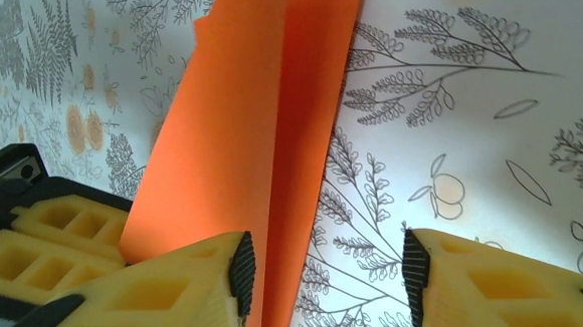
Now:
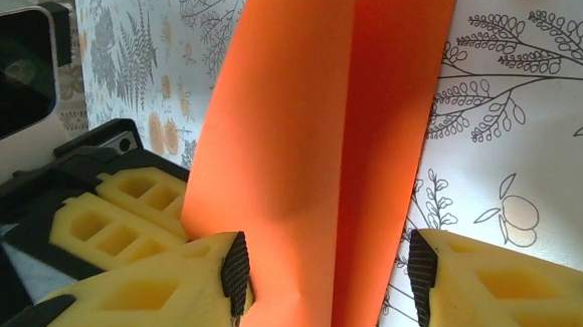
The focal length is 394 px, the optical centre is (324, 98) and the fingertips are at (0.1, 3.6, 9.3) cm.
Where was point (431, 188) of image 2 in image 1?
[369, 171]
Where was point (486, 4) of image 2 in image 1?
[420, 0]
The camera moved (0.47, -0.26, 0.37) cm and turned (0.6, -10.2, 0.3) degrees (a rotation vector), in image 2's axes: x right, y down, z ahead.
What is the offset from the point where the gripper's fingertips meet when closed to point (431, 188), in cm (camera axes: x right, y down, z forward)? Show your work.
In image 1: (369, 171)
Lens distortion: small
Corrected for the turn = (369, 171) rotated by (-0.6, 10.2, -0.3) degrees = (443, 178)
Disparity in x = 443 − 431 = 12 px
Pixels from centre = 443 − 324 = 119 px
Depth = (focal length × move right − pixels from centre × move ahead) / disparity = (394 × 0.47 − 119 × 0.37) / 12 = (185.18 − 44.03) / 12 = 141.15 / 12 = 11.8 cm
Right of the camera = (x − centre x) × depth / focal length = (431 − 324) × 11.8 / 394 = 3.2 cm
Down from the camera = (y − centre y) × depth / focal length = (188 − 98) × 11.8 / 394 = 2.7 cm
From the fingertips = (right, down, depth) − fingertips = (3.2, 2.7, 11.8) − (0.1, 3.6, 9.3) = (3.1, -0.9, 2.5) cm
Between the fingers? no
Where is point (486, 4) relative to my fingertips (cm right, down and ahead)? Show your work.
In image 1: (420, 0)
Lens distortion: small
Corrected for the turn = (420, 0) rotated by (-0.6, 10.2, -0.3) degrees = (498, -2)
Disparity in x = 498 − 486 = 12 px
Pixels from centre = 498 − 324 = 174 px
Depth = (focal length × move right − pixels from centre × move ahead) / disparity = (394 × 0.47 − 174 × 0.37) / 12 = (185.18 − 64.38) / 12 = 120.8 / 12 = 10.1 cm
Right of the camera = (x − centre x) × depth / focal length = (486 − 324) × 10.1 / 394 = 4.2 cm
Down from the camera = (y − centre y) × depth / focal length = (4 − 98) × 10.1 / 394 = -2.4 cm
From the fingertips = (right, down, depth) − fingertips = (4.2, -2.4, 10.1) − (0.1, 3.6, 9.3) = (4.1, -6.0, 0.8) cm
Between the fingers? no
